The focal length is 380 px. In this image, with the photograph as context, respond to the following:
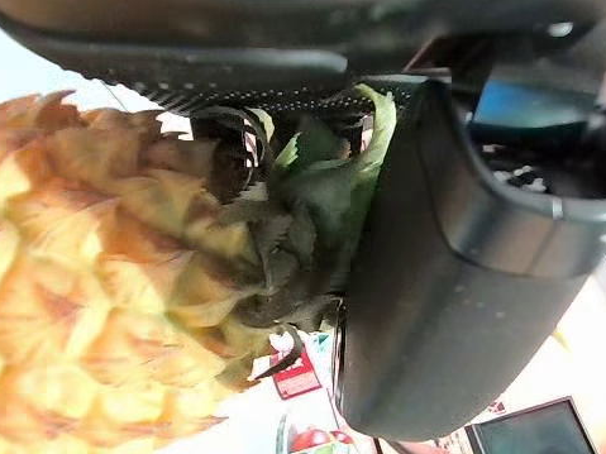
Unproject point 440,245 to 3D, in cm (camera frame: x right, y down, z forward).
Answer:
(2.0, 0.3, 5.5)

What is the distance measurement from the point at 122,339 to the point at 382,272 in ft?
0.173

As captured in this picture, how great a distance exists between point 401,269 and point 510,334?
2.0 cm

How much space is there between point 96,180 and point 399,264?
6.0cm

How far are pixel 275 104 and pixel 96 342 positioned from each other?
59 mm

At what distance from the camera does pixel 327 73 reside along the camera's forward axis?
61 millimetres

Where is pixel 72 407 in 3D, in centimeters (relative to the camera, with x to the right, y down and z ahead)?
(-4.6, 3.6, 7.6)

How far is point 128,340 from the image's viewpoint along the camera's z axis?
7.7 centimetres

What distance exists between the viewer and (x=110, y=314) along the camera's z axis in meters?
0.077

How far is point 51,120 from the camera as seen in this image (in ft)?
0.270

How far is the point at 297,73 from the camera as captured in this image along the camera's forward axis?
61mm

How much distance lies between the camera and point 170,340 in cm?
7.9

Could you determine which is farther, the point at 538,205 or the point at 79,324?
the point at 79,324

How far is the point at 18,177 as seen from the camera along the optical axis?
7.3cm

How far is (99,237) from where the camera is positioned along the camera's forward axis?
7.4 centimetres

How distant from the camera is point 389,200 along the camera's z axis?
0.216 ft

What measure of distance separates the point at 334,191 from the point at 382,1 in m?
0.037

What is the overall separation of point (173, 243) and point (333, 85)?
0.143ft

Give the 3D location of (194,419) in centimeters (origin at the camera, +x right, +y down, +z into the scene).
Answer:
(-2.5, 4.3, 8.7)

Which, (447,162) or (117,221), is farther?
(117,221)

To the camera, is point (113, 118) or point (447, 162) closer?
point (447, 162)
